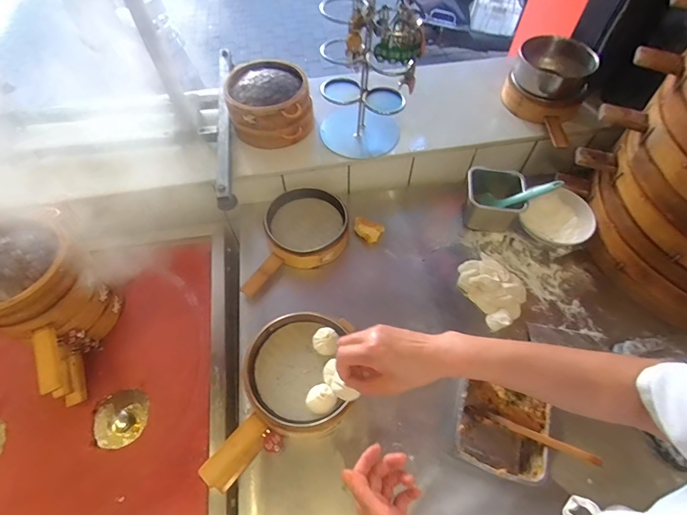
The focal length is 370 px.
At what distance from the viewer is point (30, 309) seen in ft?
1.919

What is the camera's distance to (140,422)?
0.654m

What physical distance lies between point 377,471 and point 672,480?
0.428 meters

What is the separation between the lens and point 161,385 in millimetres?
684

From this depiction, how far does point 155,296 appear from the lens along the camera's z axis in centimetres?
77.7

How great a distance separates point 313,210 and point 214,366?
1.202 ft

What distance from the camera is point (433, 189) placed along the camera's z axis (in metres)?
1.039

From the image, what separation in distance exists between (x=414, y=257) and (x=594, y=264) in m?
0.365

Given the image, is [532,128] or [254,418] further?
[532,128]

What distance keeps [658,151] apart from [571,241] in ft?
0.694

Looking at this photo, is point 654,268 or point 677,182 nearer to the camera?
point 677,182

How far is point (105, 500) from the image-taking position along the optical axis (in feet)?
1.940

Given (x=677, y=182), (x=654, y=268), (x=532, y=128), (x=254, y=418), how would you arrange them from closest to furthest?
(x=254, y=418)
(x=677, y=182)
(x=654, y=268)
(x=532, y=128)

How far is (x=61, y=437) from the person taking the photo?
0.645 metres

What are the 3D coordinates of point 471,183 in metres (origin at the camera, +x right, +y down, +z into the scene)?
(0.284, -0.163, 0.830)

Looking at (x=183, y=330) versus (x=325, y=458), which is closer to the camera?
(x=325, y=458)

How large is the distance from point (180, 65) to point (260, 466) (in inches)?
47.43

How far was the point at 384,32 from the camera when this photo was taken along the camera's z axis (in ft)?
2.037

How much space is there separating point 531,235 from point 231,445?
70.8 centimetres

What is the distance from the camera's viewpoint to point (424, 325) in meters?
0.729

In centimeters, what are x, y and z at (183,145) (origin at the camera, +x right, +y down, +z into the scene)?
(-31.0, -21.9, 72.8)

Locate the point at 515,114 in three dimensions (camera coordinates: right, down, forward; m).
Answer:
(0.437, -0.364, 0.951)

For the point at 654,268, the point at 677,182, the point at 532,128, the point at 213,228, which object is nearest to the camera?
the point at 677,182
